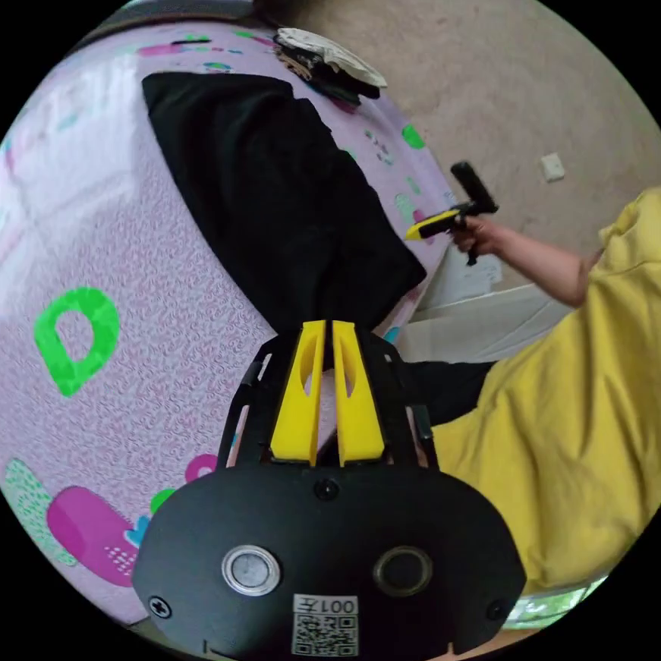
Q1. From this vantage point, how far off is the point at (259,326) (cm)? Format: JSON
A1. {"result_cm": 21.0}

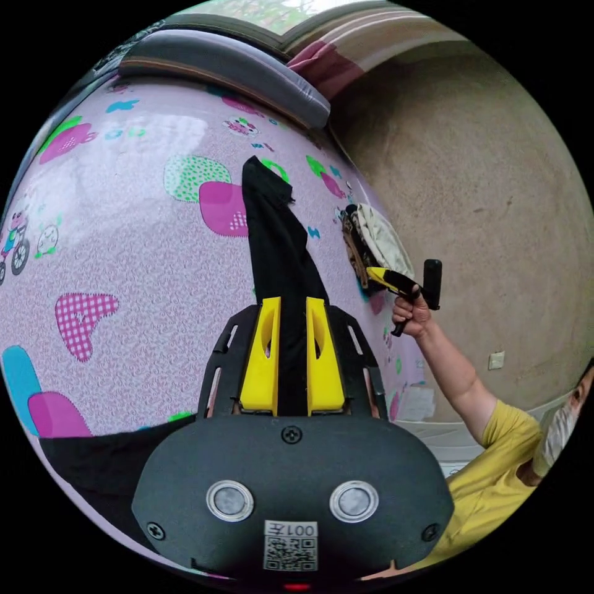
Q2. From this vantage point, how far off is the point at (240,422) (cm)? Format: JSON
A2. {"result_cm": 4.9}

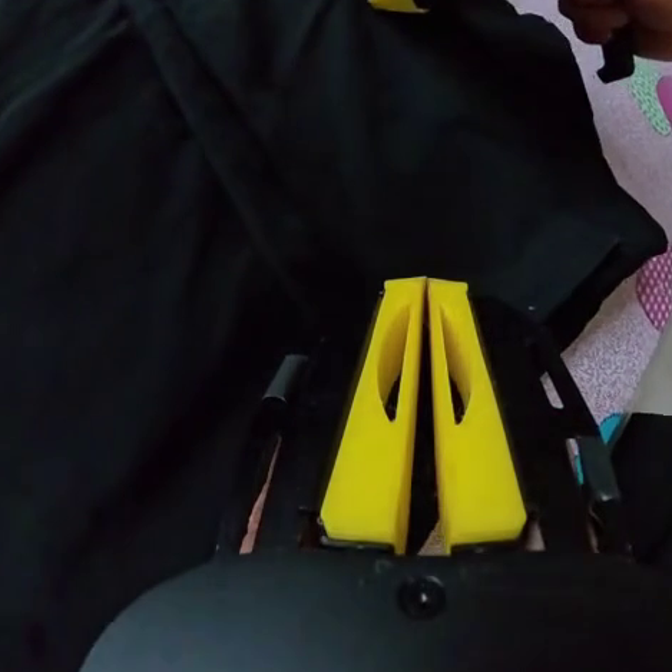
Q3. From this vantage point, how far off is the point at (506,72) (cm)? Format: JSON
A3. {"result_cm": 20.9}

